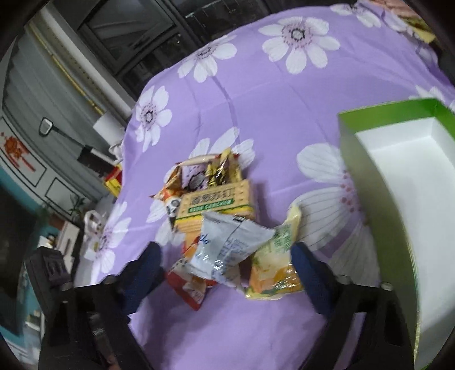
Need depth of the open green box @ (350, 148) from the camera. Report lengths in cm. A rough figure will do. 15
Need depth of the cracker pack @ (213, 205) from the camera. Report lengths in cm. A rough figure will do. 21
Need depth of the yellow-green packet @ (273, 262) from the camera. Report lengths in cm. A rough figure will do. 14
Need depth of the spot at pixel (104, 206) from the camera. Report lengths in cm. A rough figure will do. 164
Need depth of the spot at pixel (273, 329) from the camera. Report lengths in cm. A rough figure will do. 13
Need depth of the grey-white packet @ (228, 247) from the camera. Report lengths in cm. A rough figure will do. 15
